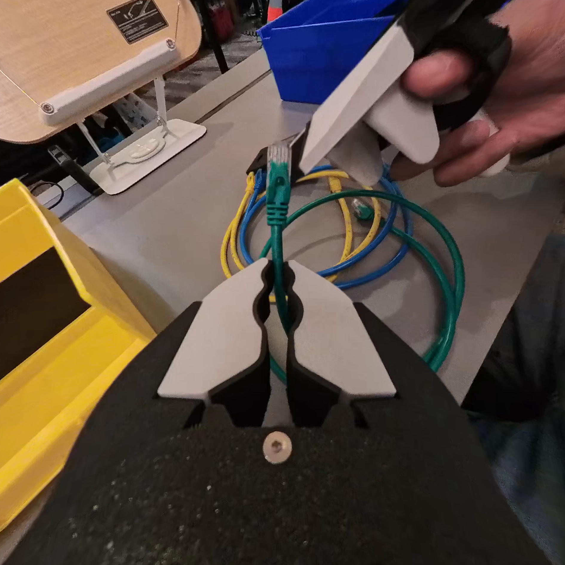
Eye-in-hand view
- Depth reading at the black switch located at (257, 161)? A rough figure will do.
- 32 cm
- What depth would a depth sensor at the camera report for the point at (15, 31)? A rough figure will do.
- 29 cm
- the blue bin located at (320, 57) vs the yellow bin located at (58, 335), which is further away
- the blue bin
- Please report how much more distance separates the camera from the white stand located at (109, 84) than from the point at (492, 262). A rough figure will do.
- 12 cm
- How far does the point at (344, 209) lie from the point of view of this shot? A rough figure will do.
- 25 cm
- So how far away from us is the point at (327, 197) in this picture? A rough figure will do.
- 24 cm
